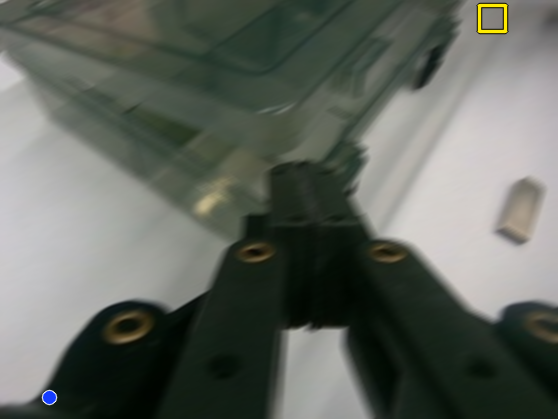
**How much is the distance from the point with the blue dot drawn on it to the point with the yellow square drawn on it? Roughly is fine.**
Approximately 34 cm.

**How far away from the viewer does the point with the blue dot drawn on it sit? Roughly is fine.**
Approximately 5 cm.

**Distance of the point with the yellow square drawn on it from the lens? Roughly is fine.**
Approximately 28 cm.

